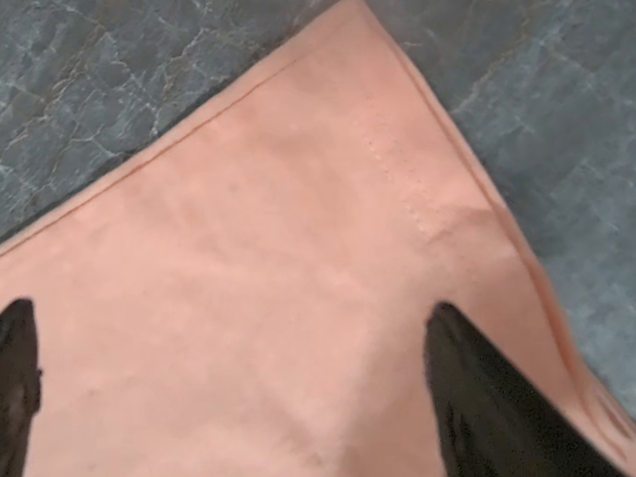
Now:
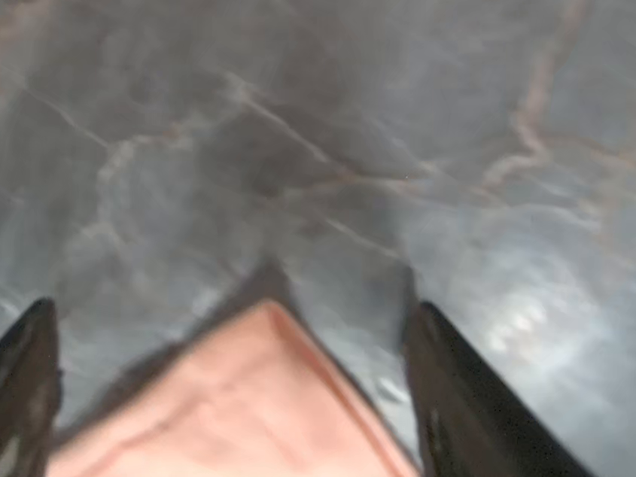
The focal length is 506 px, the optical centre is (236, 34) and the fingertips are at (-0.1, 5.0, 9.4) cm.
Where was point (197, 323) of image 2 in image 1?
[309, 13]
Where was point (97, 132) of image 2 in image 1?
out of view
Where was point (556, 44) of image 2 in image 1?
out of view
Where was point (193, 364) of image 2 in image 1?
[305, 34]
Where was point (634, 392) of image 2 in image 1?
[603, 61]
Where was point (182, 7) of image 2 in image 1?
out of view
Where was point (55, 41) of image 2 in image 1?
out of view
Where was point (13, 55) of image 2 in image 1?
out of view
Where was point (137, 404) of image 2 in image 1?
[267, 61]
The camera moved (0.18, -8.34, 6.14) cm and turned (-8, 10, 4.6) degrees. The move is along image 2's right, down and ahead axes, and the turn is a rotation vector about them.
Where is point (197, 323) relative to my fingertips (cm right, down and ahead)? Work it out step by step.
Match in image 1: (309, 13)
Lens distortion: small
With the camera's turn undone = (309, 13) rotated by (8, -10, -4.6) degrees = (216, -61)
Shift in y = -61 - 323 = -384 px
Pixels from centre = -61 - 34 = -95 px
Depth = (focal length · move down - pixels from centre · move ahead) / shift = (506 · (-8.34) - (-95) · 6.14) / (-384) = (-4220.04 - (-583.3)) / (-384) = -3636.74 / (-384) = 9.5 cm
Right of the camera ≈ -0.7 cm
Down from the camera ≈ 5.1 cm
Offset = (right, down, depth) - fingertips = (-0.7, 5.1, 9.5) - (-0.1, 5.0, 9.4) = (-0.6, 0.1, 0.1) cm
Would closing now pinch that exact spot? yes
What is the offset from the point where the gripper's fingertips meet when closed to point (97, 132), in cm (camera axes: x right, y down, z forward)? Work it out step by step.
Match in image 1: out of view, so can't triangulate
Depth by eye ≈ 9.8 cm
Right of the camera = (x - centre x) · depth / focal length = (97 - 236) · 9.8 / 506 = -2.7 cm
Down from the camera = (y - centre y) · depth / focal length = (132 - 34) · 9.8 / 506 = 1.9 cm
Offset = (right, down, depth) - fingertips = (-2.7, 1.9, 9.8) - (-0.1, 5.0, 9.4) = (-2.6, -3.1, 0.4) cm
Would closing now pinch that exact spot? no
